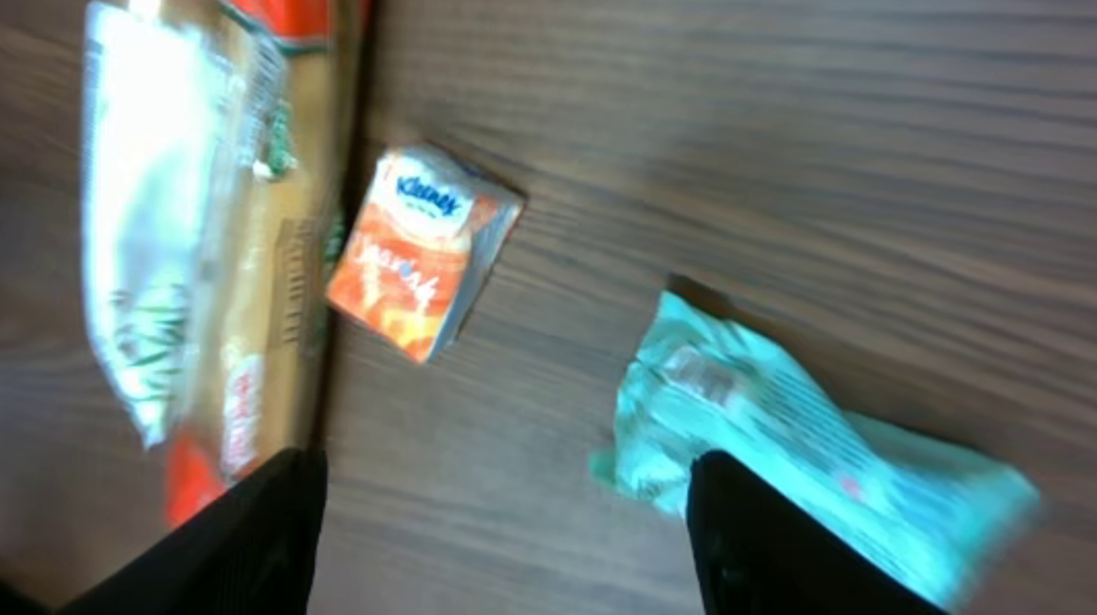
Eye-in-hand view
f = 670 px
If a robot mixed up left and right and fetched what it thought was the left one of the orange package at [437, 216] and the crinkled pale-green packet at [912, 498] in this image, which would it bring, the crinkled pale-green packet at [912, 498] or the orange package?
the crinkled pale-green packet
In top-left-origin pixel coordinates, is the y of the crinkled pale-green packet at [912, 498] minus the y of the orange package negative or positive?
positive
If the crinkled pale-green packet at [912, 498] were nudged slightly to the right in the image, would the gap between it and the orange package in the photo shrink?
no
